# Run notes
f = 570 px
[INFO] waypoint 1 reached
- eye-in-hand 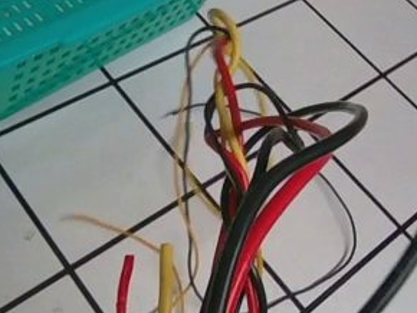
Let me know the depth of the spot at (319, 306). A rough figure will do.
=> 35 cm.
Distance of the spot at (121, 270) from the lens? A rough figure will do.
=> 33 cm.
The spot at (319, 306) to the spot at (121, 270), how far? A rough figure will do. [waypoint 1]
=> 12 cm.
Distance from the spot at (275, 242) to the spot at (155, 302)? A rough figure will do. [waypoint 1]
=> 9 cm.
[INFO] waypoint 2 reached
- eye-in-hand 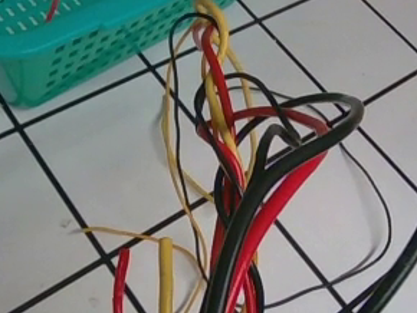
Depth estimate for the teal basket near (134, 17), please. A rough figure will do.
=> 28 cm.
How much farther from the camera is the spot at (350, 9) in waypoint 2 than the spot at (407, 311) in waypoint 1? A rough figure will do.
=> 11 cm.
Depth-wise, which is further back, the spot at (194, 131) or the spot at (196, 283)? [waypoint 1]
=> The spot at (194, 131).
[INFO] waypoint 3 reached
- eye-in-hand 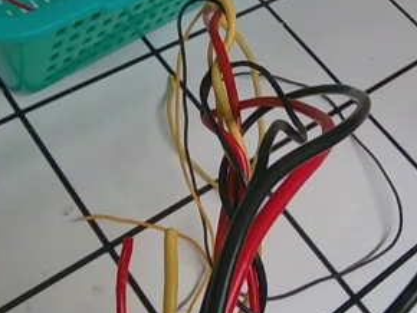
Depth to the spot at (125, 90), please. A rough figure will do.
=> 36 cm.
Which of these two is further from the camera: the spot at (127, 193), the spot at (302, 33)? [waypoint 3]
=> The spot at (302, 33).
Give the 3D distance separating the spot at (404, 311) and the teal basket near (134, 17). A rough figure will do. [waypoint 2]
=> 23 cm.
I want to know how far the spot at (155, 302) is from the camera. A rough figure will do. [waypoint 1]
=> 32 cm.
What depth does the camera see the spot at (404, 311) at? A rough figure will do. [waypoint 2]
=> 34 cm.
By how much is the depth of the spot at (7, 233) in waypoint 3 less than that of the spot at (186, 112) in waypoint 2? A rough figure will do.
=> 8 cm.
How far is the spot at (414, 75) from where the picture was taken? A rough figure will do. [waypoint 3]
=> 42 cm.
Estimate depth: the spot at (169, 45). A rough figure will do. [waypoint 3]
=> 39 cm.
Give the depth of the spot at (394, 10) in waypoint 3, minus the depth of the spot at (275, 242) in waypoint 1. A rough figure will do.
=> 9 cm.
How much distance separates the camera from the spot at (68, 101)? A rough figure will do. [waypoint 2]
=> 36 cm.
